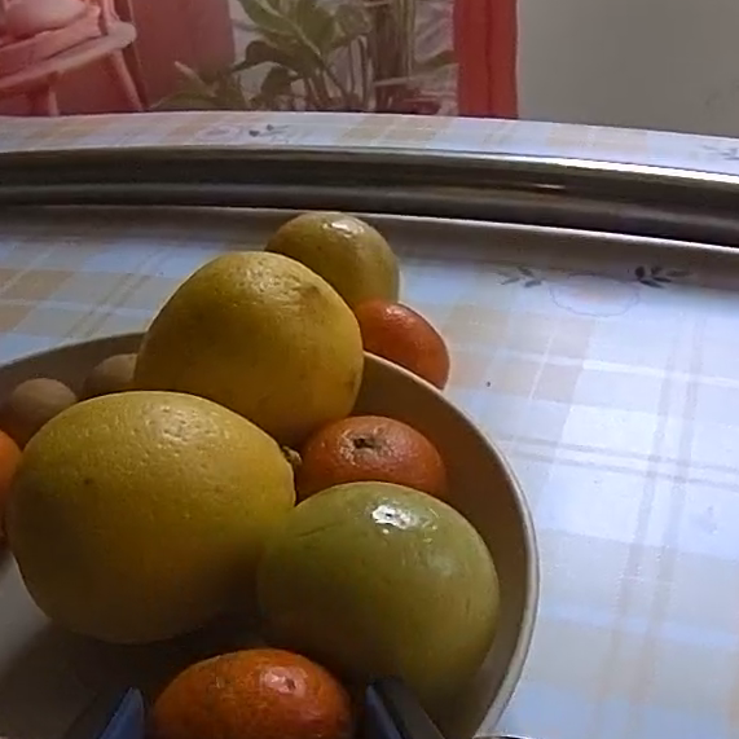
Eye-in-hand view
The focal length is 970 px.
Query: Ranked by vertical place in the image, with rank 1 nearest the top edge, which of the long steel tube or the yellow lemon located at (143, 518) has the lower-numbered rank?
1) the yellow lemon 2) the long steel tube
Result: 2
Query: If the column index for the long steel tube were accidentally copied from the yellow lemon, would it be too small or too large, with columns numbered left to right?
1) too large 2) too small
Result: 2
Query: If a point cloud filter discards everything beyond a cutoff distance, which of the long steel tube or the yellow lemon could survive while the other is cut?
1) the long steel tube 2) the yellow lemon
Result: 2
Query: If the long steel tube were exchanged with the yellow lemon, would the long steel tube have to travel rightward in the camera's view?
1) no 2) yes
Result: 1
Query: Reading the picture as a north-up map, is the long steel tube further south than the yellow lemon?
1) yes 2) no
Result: 2
